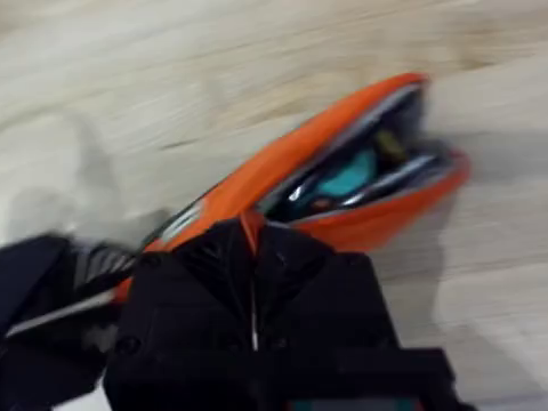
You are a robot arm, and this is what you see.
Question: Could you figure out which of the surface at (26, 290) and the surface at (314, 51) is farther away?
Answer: The surface at (314, 51).

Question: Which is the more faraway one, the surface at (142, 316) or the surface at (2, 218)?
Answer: The surface at (2, 218).

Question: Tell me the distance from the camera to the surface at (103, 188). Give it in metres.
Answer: 0.344 meters.

